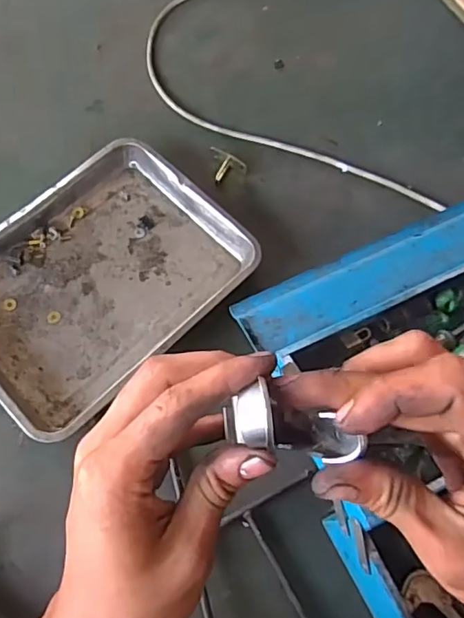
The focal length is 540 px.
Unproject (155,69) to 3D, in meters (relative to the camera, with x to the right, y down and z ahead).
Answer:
(-0.128, -0.402, 0.882)

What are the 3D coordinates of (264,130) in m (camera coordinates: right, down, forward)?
(0.050, -0.293, 0.885)

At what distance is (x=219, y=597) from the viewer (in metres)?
0.621

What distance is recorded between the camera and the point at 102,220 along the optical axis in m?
0.774

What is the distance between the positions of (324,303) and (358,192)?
262mm

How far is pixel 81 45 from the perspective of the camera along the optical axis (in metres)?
0.881

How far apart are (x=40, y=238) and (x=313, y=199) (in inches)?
15.88

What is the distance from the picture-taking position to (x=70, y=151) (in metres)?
0.831

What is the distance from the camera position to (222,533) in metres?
0.640

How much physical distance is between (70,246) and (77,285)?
6.4 cm

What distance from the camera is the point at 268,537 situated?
643 millimetres

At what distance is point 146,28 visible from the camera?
0.900m

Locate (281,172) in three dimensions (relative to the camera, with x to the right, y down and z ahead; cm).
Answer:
(7.4, -21.0, 83.2)

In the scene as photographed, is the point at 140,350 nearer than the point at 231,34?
Yes

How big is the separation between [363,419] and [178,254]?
58.8cm

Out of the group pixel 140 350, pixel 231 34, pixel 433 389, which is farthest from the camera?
pixel 231 34

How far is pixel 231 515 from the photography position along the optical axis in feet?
2.114

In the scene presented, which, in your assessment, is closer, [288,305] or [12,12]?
[288,305]

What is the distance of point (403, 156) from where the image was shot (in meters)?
0.899

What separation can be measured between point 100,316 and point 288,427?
500 millimetres

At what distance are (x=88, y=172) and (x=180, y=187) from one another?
5.39 inches

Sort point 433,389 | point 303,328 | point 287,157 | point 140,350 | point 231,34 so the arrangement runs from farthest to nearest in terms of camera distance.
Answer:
1. point 231,34
2. point 287,157
3. point 140,350
4. point 303,328
5. point 433,389
